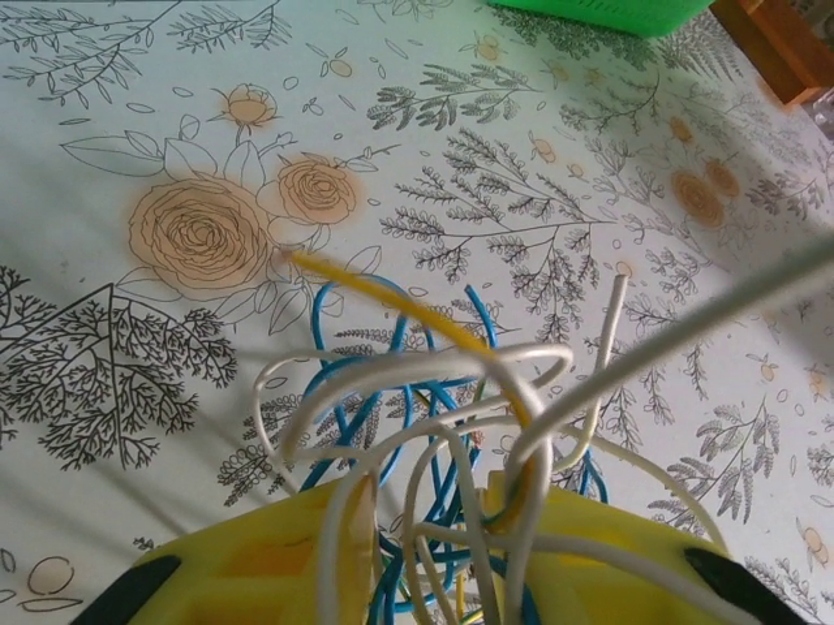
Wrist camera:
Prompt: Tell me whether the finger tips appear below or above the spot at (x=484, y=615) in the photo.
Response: above

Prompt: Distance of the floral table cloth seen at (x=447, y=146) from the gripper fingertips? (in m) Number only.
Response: 0.157

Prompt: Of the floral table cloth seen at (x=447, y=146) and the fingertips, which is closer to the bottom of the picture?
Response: the fingertips

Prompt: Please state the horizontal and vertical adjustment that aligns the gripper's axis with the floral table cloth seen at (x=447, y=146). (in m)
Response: 0.008 to the right, then 0.042 up

